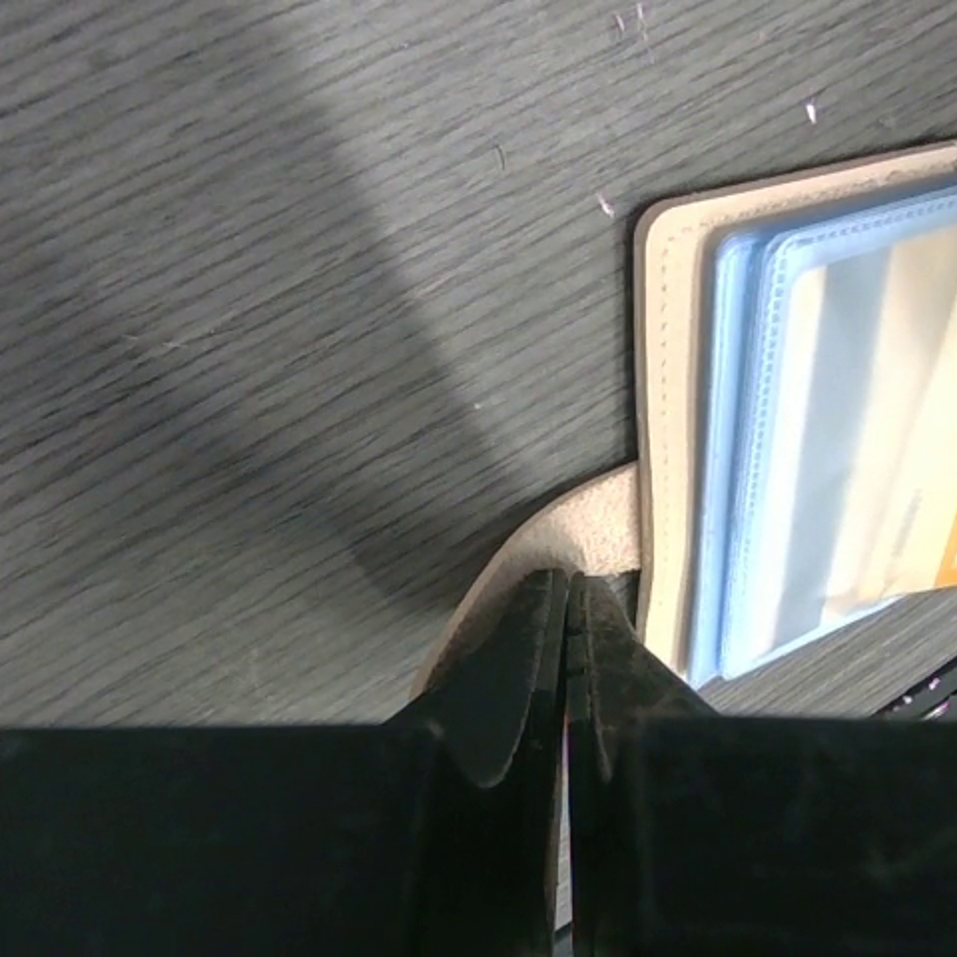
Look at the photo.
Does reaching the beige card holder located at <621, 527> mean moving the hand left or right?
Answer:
right
